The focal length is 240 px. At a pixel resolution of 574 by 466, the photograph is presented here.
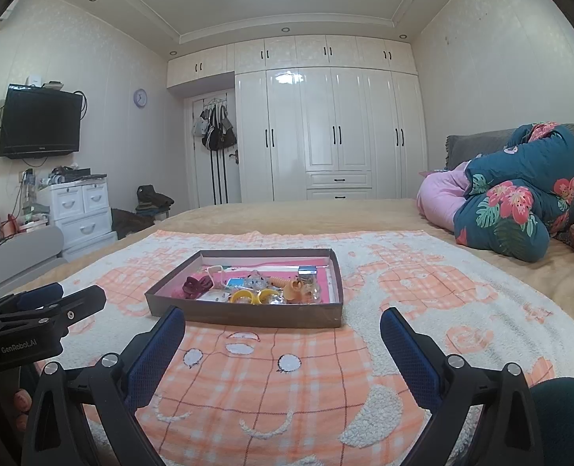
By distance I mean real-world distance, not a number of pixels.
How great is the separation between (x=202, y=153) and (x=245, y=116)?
1028 mm

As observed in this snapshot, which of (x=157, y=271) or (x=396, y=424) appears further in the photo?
(x=157, y=271)

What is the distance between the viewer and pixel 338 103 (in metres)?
2.577

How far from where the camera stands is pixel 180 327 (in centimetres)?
9.9

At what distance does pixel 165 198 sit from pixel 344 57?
2.746 meters

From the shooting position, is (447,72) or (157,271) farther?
(447,72)

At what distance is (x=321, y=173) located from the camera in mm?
2799

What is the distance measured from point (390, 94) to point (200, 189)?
3005 millimetres

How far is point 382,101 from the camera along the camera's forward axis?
8.245ft

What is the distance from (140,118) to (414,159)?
10.892 feet

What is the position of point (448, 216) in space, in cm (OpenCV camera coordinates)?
(57.7, -6.5, 72.4)

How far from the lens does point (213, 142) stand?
3227 millimetres

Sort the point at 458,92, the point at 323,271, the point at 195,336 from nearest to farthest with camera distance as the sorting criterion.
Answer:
the point at 195,336
the point at 323,271
the point at 458,92

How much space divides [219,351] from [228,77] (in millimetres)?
3364

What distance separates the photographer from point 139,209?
2.229 m

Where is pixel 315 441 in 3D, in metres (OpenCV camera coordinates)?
(0.024, 0.163, 0.136)

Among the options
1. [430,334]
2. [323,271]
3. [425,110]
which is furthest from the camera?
[425,110]

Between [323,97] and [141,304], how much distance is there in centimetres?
291.6

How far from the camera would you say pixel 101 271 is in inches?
19.36

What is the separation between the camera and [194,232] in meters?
0.891

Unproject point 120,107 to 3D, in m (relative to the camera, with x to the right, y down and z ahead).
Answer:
(-1.711, -1.323, 1.815)

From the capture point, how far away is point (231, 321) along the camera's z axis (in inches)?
12.38

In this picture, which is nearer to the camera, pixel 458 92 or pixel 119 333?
pixel 119 333
